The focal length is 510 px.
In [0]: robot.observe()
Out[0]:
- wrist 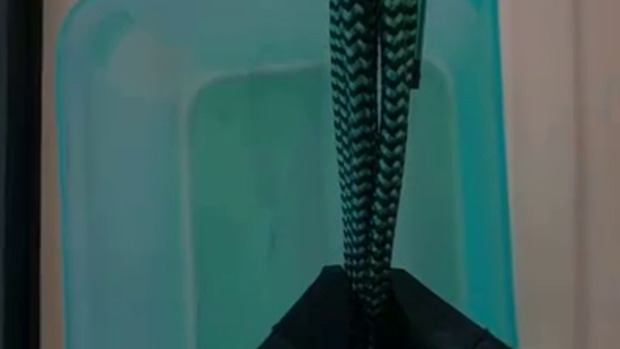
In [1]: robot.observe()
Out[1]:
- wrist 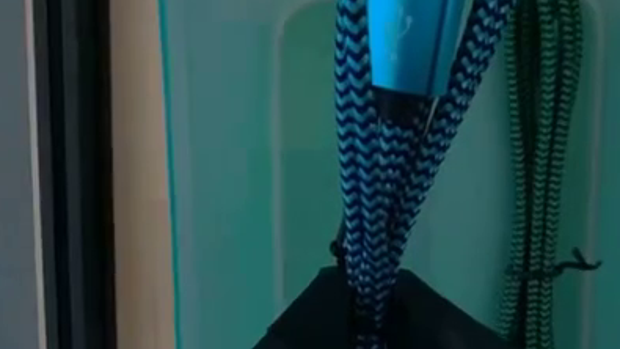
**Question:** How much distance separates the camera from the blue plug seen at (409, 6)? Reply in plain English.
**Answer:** Its depth is about 79 mm.

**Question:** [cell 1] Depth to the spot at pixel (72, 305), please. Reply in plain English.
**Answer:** The camera is 200 mm from the spot at pixel (72, 305).

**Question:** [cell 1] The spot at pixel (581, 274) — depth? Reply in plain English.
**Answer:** The depth is 160 mm.

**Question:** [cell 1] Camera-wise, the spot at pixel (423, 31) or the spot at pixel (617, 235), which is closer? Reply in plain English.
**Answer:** The spot at pixel (423, 31) is closer.

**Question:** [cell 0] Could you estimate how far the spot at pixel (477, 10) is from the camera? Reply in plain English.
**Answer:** That's 188 mm.

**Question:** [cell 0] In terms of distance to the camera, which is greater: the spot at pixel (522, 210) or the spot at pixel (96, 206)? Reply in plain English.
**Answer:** The spot at pixel (96, 206), it's more distant.

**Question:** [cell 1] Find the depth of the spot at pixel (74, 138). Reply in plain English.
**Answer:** It's roughly 197 mm from the lens.

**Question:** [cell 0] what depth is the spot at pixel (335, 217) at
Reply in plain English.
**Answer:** It's about 191 mm away.

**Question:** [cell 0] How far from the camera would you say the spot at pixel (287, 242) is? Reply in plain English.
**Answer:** That's 195 mm.

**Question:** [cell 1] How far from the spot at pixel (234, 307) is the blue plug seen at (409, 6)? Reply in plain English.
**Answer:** I get 143 mm.

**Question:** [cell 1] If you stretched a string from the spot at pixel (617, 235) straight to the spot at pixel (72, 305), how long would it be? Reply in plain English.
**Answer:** Roughly 199 mm.

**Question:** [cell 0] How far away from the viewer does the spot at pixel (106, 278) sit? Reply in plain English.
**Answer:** I'd estimate 210 mm.

